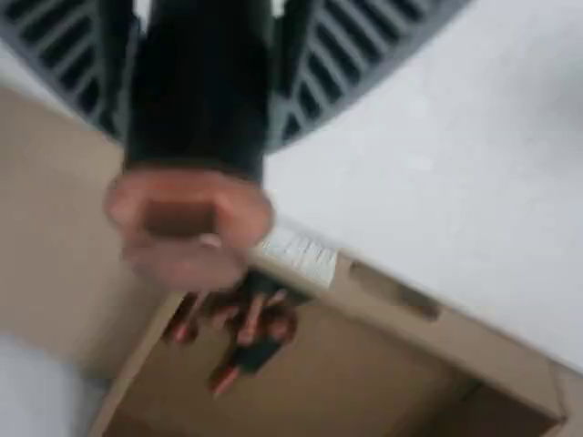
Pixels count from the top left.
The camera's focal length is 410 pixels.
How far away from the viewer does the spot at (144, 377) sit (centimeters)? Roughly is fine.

32

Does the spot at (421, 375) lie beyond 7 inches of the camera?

Yep

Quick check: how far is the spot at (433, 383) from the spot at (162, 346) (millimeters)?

211

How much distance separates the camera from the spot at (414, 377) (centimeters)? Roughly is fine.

32

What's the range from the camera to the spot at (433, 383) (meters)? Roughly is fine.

0.32

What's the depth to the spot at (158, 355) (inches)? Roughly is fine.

13

